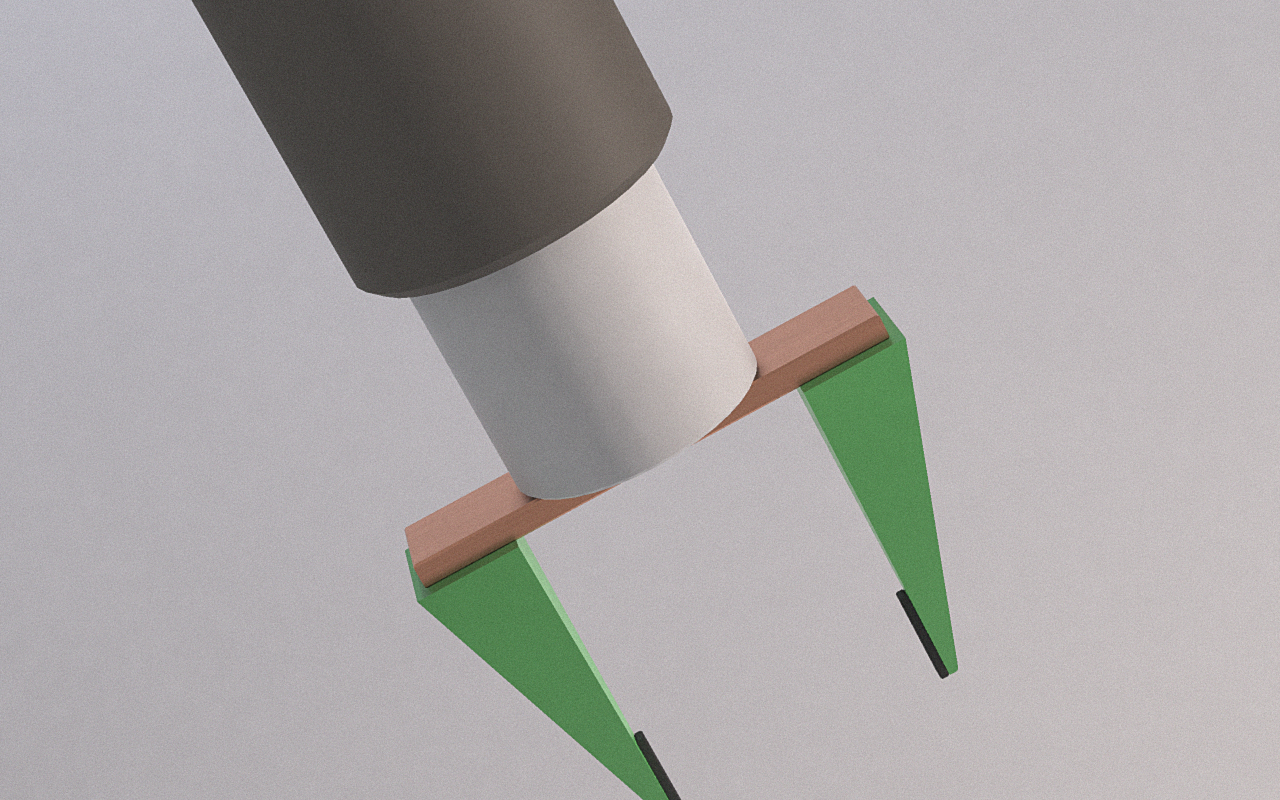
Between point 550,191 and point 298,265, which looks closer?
point 550,191

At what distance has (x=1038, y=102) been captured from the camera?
132.0 centimetres

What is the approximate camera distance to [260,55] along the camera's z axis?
63.2 centimetres

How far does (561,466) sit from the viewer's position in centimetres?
66.8

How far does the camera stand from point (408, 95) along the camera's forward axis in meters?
0.625

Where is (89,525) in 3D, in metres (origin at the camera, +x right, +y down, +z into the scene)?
(-0.197, 0.045, 1.179)

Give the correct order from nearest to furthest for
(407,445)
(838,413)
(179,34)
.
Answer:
1. (838,413)
2. (407,445)
3. (179,34)

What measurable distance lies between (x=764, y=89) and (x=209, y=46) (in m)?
0.226

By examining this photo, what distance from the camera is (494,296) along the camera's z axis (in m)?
0.651

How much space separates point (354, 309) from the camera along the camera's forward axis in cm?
124.6

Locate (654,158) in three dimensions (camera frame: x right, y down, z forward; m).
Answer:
(0.003, -0.048, 0.654)

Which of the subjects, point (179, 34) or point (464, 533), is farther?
point (179, 34)

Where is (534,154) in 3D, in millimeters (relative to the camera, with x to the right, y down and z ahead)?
(-20, -47, 633)

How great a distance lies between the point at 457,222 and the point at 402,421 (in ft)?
1.900

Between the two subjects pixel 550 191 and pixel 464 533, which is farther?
pixel 464 533

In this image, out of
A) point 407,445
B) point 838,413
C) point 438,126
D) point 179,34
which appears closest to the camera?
point 438,126

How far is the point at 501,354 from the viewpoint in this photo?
2.159ft

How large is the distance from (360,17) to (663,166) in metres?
0.679

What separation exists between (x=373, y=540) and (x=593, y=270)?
0.537m

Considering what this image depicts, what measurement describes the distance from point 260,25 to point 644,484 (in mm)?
580

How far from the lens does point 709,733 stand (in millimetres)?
1124

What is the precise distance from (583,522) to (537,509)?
500mm

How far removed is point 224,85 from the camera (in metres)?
1.322
